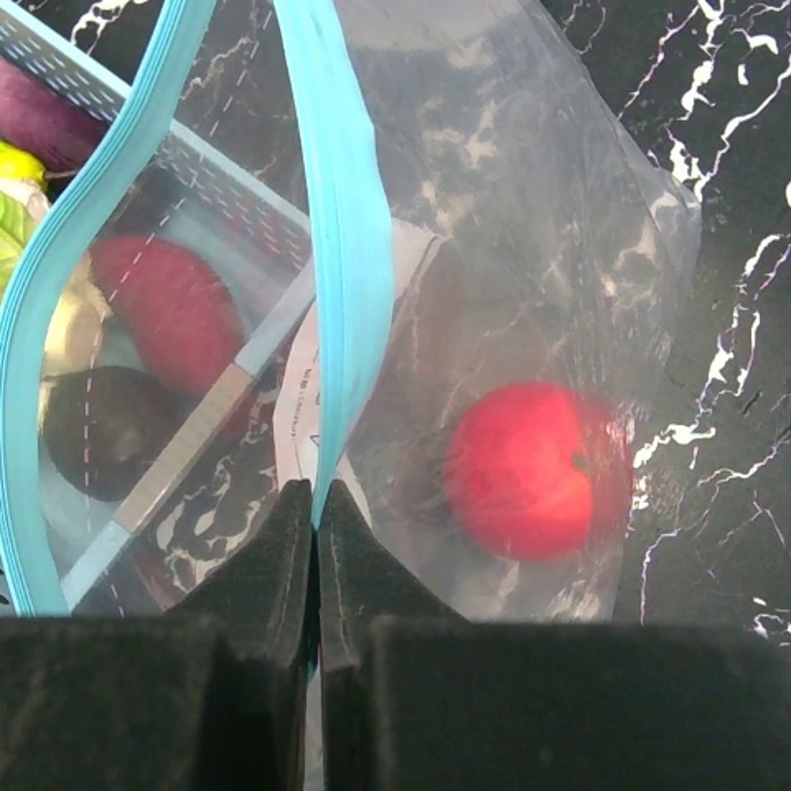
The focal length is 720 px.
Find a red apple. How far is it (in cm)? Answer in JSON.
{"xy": [528, 470], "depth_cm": 34.1}
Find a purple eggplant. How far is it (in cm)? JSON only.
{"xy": [12, 96], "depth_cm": 35.0}
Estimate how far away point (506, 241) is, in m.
0.352
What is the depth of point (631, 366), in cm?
35.3
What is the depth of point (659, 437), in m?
0.350
